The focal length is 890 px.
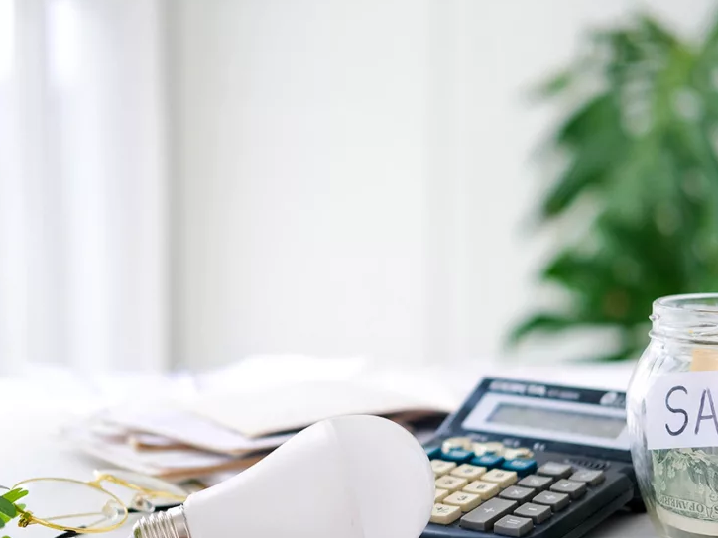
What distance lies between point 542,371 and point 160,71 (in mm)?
1498

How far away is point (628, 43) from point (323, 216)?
2.84ft

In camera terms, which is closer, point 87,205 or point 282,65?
point 87,205

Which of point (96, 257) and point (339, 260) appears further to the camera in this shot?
point (339, 260)

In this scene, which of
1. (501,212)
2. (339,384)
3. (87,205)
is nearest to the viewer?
(339,384)

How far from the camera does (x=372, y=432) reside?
1.44ft

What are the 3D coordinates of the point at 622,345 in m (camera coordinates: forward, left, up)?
(1.97, -0.58, -0.17)

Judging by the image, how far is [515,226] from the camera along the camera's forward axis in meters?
2.29

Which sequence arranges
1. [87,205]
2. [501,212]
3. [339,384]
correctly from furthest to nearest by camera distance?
[501,212]
[87,205]
[339,384]

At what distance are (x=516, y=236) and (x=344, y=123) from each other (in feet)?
1.74

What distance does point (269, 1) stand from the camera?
2.33m

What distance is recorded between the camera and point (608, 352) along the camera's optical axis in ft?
7.06

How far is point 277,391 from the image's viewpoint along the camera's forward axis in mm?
780

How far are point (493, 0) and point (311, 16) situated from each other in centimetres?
47

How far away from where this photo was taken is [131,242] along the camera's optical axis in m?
2.11

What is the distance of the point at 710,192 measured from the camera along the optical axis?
1.80 metres

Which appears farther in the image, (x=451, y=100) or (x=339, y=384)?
(x=451, y=100)

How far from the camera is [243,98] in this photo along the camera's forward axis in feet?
7.70

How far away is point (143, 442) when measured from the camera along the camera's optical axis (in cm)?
67

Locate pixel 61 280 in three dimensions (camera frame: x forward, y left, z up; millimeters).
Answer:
(1882, 620, -25)

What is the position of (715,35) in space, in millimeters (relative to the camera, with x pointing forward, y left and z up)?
(1843, -739, 485)

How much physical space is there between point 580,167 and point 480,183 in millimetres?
403

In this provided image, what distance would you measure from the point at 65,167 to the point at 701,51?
1352 mm
